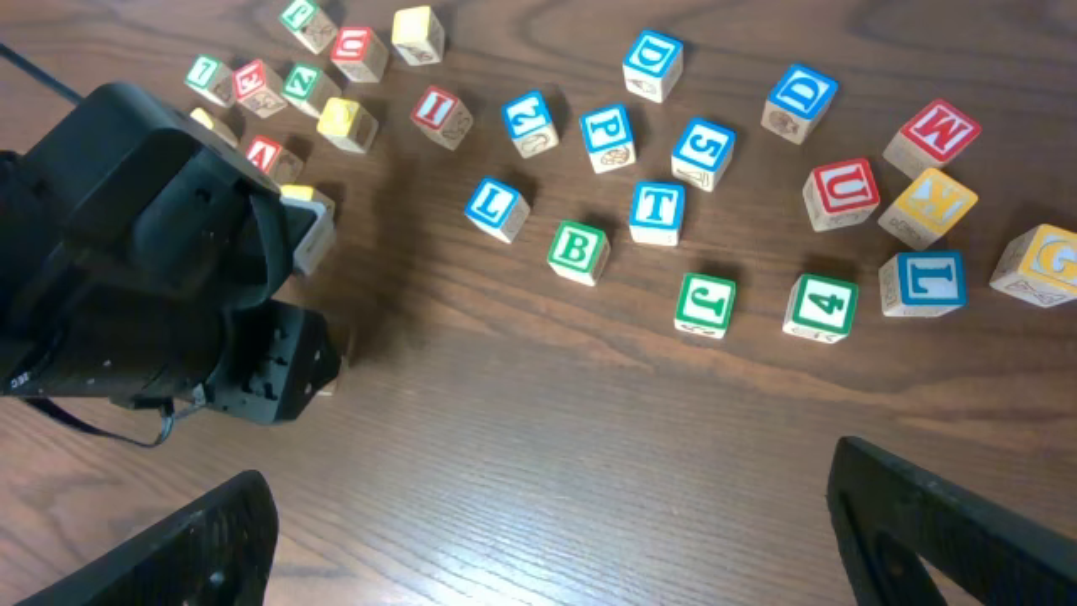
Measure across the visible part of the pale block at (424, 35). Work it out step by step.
Real span: about 3.9 cm
Endpoints: (392, 35), (443, 35)
Span in the image = 443 - 392 = 51 px
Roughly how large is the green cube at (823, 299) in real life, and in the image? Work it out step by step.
Real span: about 3.5 cm
Endpoints: (814, 338), (829, 278)
Span in the image = sqrt((829 - 814)^2 + (338 - 278)^2) = 62 px
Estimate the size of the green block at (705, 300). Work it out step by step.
Real span: about 3.4 cm
Endpoints: (699, 333), (711, 277)
Span in the image = sqrt((711 - 699)^2 + (333 - 277)^2) = 57 px
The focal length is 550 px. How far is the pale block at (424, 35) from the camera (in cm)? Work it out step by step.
Distance from the camera = focal length * real span / span in the image = 550 * 3.9 / 51 = 42.1 cm
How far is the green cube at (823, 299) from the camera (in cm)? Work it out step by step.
Distance from the camera = focal length * real span / span in the image = 550 * 3.5 / 62 = 31.0 cm
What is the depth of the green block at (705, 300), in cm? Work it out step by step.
Distance from the camera = focal length * real span / span in the image = 550 * 3.4 / 57 = 32.8 cm
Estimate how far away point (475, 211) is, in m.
0.371
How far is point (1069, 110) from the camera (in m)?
0.319
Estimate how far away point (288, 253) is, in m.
0.295
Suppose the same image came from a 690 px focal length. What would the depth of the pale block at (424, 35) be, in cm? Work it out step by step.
Distance from the camera = focal length * real span / span in the image = 690 * 3.9 / 51 = 52.8 cm
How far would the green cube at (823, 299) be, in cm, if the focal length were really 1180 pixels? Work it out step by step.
Distance from the camera = focal length * real span / span in the image = 1180 * 3.5 / 62 = 66.6 cm
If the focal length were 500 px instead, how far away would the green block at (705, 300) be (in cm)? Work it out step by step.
Distance from the camera = focal length * real span / span in the image = 500 * 3.4 / 57 = 29.8 cm
